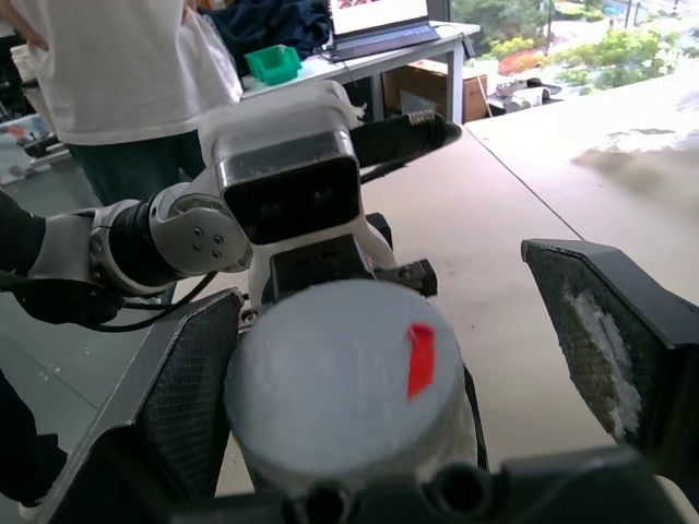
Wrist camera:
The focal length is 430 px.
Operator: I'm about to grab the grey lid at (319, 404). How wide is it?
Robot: 0.046 metres
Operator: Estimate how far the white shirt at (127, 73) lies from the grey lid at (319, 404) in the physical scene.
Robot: 1.035 metres
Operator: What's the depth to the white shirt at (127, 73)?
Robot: 0.906 metres
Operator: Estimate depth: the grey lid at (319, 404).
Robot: 0.078 metres
